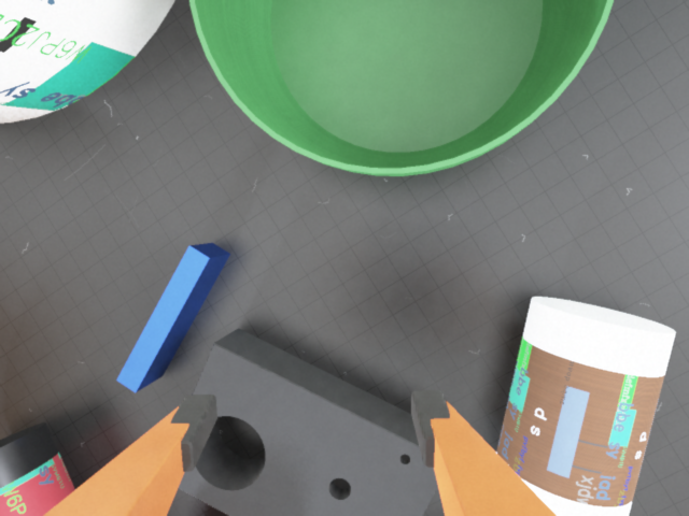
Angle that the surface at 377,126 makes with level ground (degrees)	0
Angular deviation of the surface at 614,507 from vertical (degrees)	59
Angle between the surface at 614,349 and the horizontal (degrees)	3
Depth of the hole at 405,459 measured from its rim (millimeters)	4
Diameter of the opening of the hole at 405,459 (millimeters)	4
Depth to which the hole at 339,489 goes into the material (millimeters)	9
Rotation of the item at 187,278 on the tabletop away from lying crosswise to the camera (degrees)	59
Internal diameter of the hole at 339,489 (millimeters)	9
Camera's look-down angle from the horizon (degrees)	80
